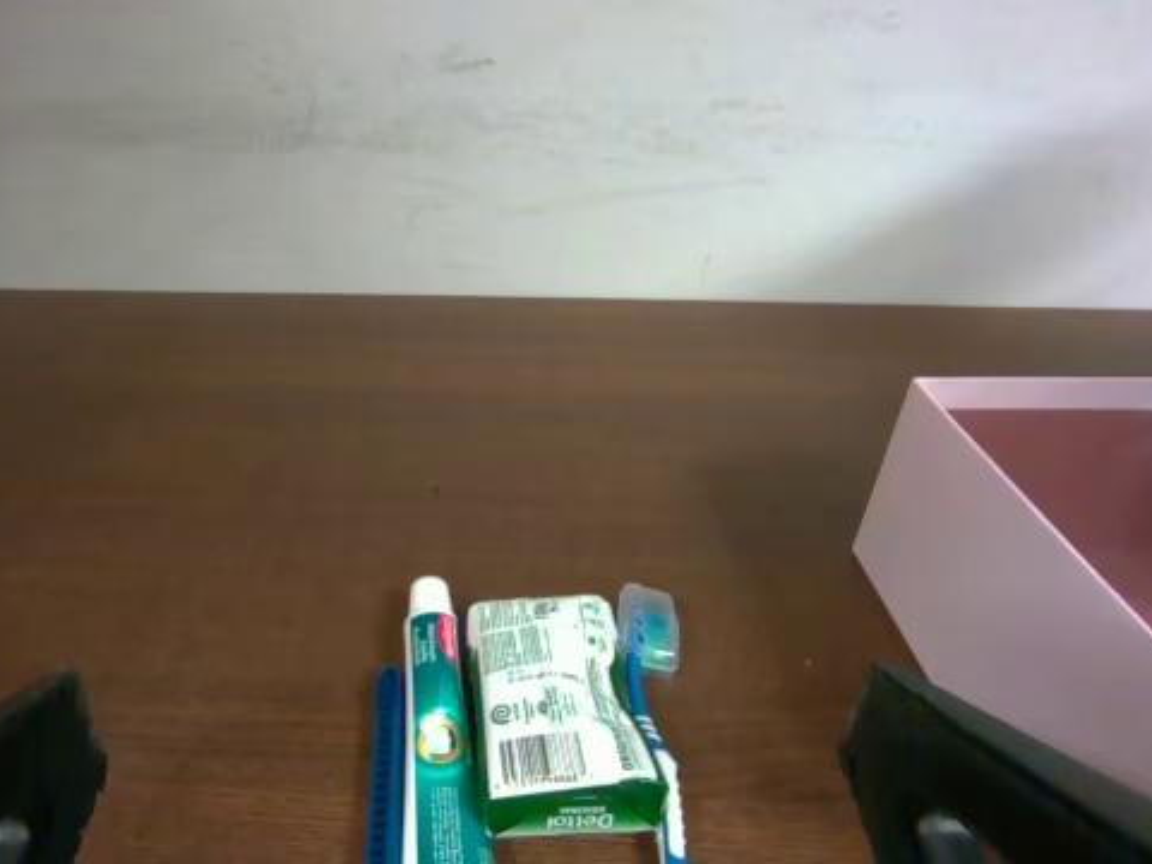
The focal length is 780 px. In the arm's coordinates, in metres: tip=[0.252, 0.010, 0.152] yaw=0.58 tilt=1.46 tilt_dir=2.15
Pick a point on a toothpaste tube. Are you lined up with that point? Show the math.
Toothpaste tube: pixel (442, 829)
Where the gripper would land if it went straight down: below the picture
Error right in the picture ≈ -0.009 m
Error up in the picture ≈ 0.073 m
Picture right, in the arm's axes = (cos(yaw), sin(yaw)) = (cos(0.58), sin(0.58)) = (0.836, 0.548)
Picture up, in the arm's axes = (-sin(yaw), cos(yaw)) = (-0.548, 0.836)
Move = error right * picture right + error up * picture up = -0.009 * (0.836, 0.548) + 0.073 * (-0.548, 0.836) = (-0.048, 0.056) m
Target = tip + move = (0.252, 0.010) + (-0.048, 0.056) = (0.204, 0.066) m
Length of the move = sqrt((-0.048)^2 + 0.056^2) = 0.074 m
Lined up (within 0.02 m)? 0.074 >= 0.02, so no
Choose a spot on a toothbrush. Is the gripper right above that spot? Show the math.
Toothbrush: pixel (646, 608)
Where the gripper would land if it went straight down: below the picture
Error right in the picture ≈ 0.071 m
Error up in the picture ≈ 0.170 m
Picture right, in the arm's axes = (cos(yaw), sin(yaw)) = (cos(0.58), sin(0.58)) = (0.836, 0.548)
Picture up, in the arm's axes = (-sin(yaw), cos(yaw)) = (-0.548, 0.836)
Move = error right * picture right + error up * picture up = 0.071 * (0.836, 0.548) + 0.170 * (-0.548, 0.836) = (-0.034, 0.181) m
Target = tip + move = (0.252, 0.010) + (-0.034, 0.181) = (0.218, 0.191) m
Length of the move = sqrt((-0.034)^2 + 0.181^2) = 0.184 m
Lined up (within 0.02 m)? 0.184 >= 0.02, so no
